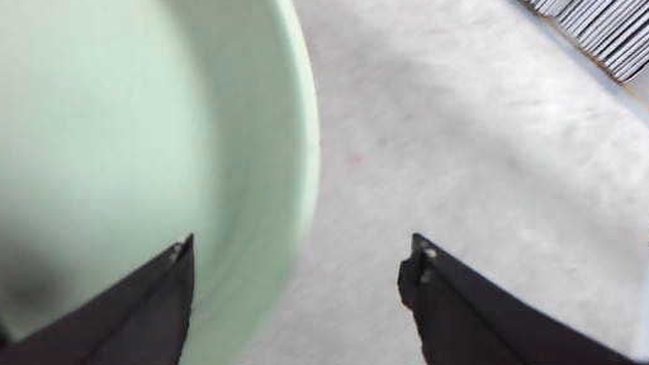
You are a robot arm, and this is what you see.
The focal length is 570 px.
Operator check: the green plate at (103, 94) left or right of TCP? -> The answer is left.
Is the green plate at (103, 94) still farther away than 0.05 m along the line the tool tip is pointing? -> yep
